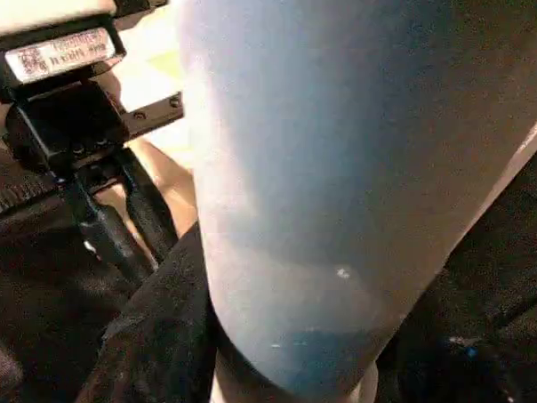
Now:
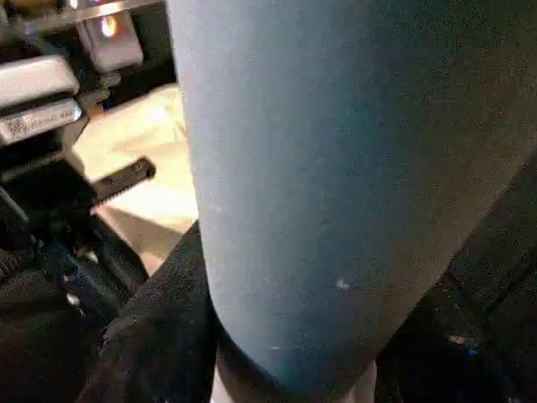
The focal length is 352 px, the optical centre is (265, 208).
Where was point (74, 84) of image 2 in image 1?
[110, 6]
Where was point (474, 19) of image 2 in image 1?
on the gripper
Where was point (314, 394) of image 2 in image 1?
on the gripper
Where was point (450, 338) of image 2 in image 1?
on the gripper
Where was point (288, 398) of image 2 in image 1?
on the gripper
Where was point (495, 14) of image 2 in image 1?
on the gripper
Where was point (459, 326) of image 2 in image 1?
on the gripper
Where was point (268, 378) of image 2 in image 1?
on the gripper
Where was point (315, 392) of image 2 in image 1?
on the gripper
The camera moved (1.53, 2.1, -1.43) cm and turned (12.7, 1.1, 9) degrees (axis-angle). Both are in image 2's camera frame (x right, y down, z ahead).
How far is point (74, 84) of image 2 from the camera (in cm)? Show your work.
In image 1: (110, 6)
Lens distortion: small
Without the rotation = (110, 6) rotated by (-12.7, -1.1, -9) degrees = (94, 122)
Shift in y = 122 - 84 = 38 px
Pixels from centre = 122 - 208 = -86 px
Depth = (focal length · move down - pixels from centre · move ahead) / shift = (352 · 2.1 - (-86) · (-1.43)) / 38 = (739.2 - 122.98) / 38 = 616.22 / 38 = 16.2 cm
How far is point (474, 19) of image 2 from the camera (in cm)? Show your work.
In image 1: it moves with the camera, so can't triangulate
Estimated depth ≈ 3.2 cm
